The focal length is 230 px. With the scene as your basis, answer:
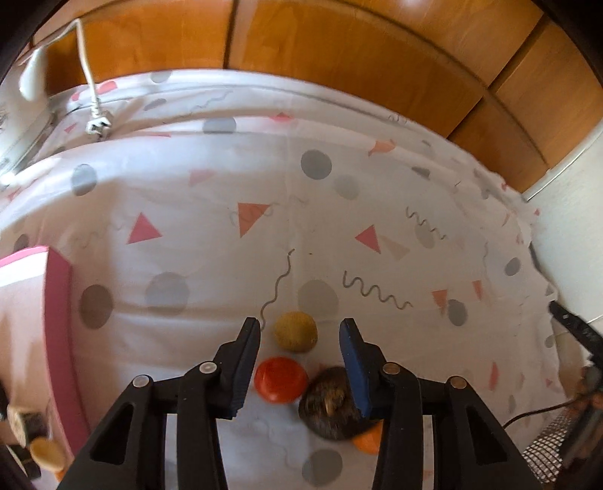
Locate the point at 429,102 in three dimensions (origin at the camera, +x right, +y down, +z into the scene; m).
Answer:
(0.201, -0.246, 0.252)

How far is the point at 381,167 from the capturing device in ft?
0.72

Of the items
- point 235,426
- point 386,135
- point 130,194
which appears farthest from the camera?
point 386,135

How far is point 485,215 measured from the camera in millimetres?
270

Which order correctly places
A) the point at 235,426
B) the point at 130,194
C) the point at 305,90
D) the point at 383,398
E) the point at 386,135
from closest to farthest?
the point at 383,398 → the point at 235,426 → the point at 130,194 → the point at 305,90 → the point at 386,135

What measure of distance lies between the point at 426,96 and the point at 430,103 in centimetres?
1.6

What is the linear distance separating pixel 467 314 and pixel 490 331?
2.27 inches

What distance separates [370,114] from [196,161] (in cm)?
24.4

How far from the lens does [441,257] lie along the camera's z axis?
21.4 centimetres

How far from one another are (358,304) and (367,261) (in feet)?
0.13

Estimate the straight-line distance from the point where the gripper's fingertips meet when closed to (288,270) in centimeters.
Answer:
4.2

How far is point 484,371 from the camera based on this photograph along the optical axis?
174 mm

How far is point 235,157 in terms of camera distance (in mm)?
178

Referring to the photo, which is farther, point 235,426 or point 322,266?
point 322,266

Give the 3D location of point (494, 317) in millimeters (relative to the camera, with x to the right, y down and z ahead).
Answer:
(245, 70, 208)

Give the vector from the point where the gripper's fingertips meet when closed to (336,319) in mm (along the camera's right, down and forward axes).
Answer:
(26, 5, 25)

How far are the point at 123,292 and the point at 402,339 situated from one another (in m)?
0.20

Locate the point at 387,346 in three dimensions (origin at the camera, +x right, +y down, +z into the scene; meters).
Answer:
(0.067, 0.064, 0.158)

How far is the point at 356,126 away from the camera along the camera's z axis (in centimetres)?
24.3

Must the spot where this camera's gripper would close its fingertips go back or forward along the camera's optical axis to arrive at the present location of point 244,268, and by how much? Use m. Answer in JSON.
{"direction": "forward", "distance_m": 0.020}

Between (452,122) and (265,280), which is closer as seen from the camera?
(265,280)

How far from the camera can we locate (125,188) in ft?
0.46

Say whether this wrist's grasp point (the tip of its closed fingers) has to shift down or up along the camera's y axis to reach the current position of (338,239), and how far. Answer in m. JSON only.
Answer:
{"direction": "up", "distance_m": 0.053}

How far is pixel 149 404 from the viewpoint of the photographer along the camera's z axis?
51 millimetres

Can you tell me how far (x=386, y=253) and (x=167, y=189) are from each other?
0.19m

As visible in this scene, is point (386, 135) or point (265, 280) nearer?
point (265, 280)

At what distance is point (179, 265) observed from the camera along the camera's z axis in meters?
0.14
